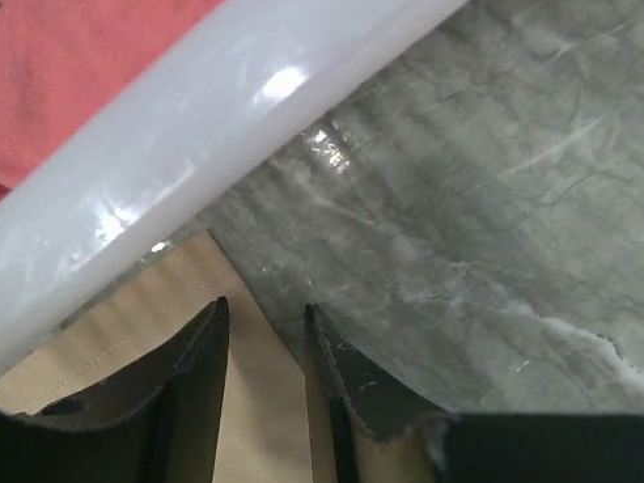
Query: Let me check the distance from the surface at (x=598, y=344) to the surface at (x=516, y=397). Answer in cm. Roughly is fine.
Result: It comes to 3 cm.
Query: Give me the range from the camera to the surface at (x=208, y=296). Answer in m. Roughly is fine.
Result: About 0.16 m.
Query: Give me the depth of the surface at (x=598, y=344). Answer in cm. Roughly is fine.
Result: I'd estimate 15 cm.
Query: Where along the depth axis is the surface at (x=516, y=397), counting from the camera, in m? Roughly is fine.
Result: The camera is 0.15 m from the surface at (x=516, y=397).
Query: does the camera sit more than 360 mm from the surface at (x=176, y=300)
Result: No.
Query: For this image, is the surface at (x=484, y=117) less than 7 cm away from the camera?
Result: No.
